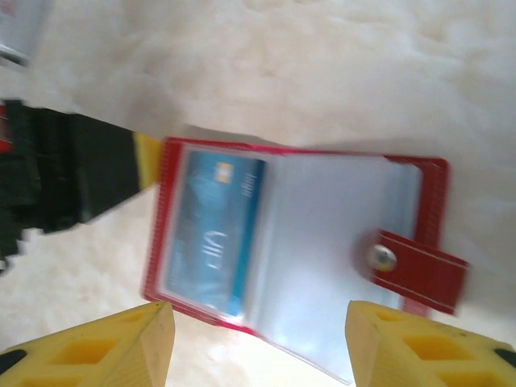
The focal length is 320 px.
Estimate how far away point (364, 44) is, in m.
0.159
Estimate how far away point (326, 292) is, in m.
0.145
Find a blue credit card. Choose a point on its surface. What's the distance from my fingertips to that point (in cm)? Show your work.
Where the fingertips would meet: at (260, 316), depth ≈ 9.3 cm
Blue credit card: at (212, 238), depth ≈ 18.2 cm
Ahead = object depth − fingertip depth = 18.2 − 9.3 = 8.9 cm
Right of the fingertips ≈ -2.7 cm
Down from the fingertips ≈ -1.2 cm
Total distance = √(ahead² + right² + down²) = √(8.9² + (-2.7)² + (-1.2)²) = 9.4 cm
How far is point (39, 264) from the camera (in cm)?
29.5
